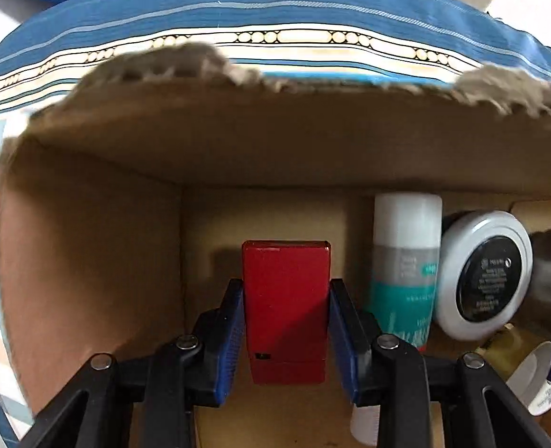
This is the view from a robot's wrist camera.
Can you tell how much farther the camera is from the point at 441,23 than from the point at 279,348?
From the camera, the point at 441,23 is more distant than the point at 279,348 by 0.026 m.
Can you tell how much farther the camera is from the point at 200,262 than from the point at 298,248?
From the camera, the point at 200,262 is more distant than the point at 298,248 by 0.040 m.
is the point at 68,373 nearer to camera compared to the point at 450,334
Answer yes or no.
Yes.
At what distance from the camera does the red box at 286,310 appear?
The red box at 286,310 lies at roughly 0.107 m from the camera.
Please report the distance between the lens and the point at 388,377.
Looking through the camera, the point at 388,377 is about 0.066 m away.
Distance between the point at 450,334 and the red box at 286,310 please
The distance from the point at 450,334 to the red box at 286,310 is 0.085 m.
